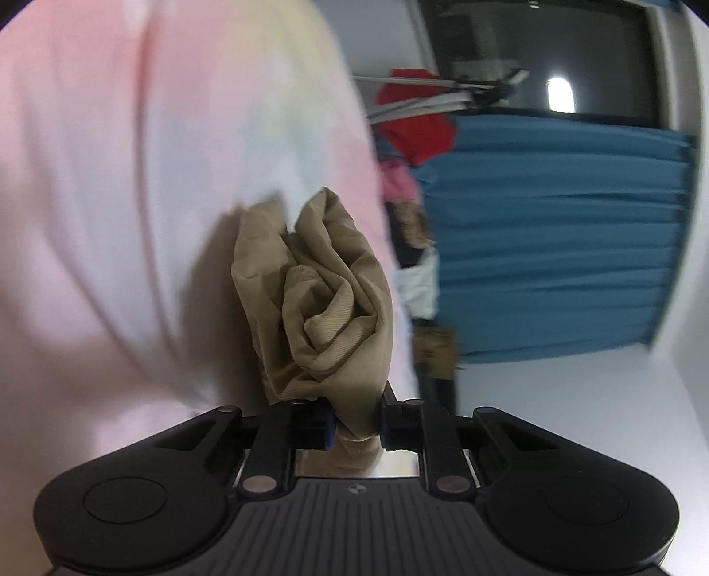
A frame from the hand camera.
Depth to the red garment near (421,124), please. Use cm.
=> Roughly 109.1 cm.
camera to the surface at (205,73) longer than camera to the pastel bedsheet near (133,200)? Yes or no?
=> Yes.
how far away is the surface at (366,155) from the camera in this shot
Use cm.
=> Roughly 48.7 cm.
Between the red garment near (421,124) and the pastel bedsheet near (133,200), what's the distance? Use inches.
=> Roughly 47.5 in.
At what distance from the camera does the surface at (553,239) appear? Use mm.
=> Roughly 1571 mm.
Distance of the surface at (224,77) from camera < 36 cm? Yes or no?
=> Yes.
